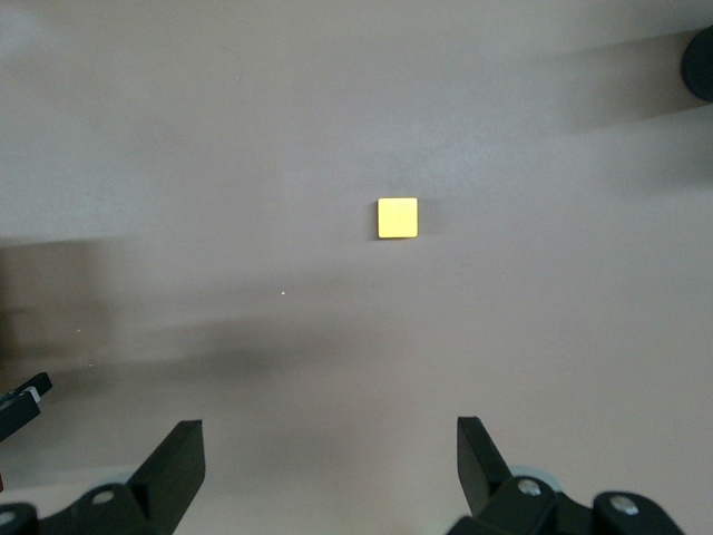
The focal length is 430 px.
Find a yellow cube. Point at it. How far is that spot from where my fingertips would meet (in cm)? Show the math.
Where the fingertips would meet: at (330, 426), depth ≈ 16.4 cm
Yellow cube: at (397, 212), depth ≈ 55.5 cm
Forward = object depth − fingertip depth = 55.5 − 16.4 = 39.1 cm
Right of the fingertips ≈ 5.9 cm
Down from the fingertips ≈ -13.3 cm
Distance = √(forward² + right² + down²) = √(39.1² + 5.9² + (-13.3)²) = 41.7 cm
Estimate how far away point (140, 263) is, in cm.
61.7
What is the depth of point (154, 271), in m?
0.62
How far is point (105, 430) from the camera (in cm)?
65.8
